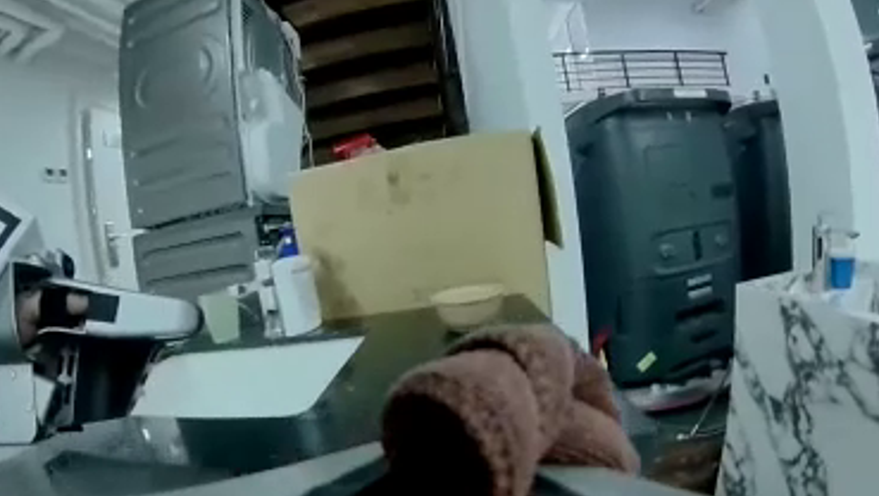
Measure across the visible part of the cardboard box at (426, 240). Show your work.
Real size ≈ 31.3 cm
Edge pixels: (423, 144), (429, 296)
Size in pixels = √((429 - 423)² + (296 - 144)²) = 152 px
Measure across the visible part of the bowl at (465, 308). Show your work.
Real size ≈ 9.4 cm
Edge pixels: (434, 307), (499, 307)
Size in pixels = 499 - 434 = 65 px
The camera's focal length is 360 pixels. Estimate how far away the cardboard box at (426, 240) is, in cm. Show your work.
Distance = focal length · real size / size in pixels = 360 · 31.3 / 152 = 74.1 cm
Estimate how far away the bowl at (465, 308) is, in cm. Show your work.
Distance = focal length · real size / size in pixels = 360 · 9.4 / 65 = 52.1 cm
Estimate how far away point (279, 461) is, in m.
0.256
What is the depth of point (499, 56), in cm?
106.3
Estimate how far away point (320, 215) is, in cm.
72.5
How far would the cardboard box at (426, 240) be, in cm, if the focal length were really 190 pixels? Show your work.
Distance = focal length · real size / size in pixels = 190 · 31.3 / 152 = 39.1 cm
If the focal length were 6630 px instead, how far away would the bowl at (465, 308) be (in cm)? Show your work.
Distance = focal length · real size / size in pixels = 6630 · 9.4 / 65 = 958.8 cm
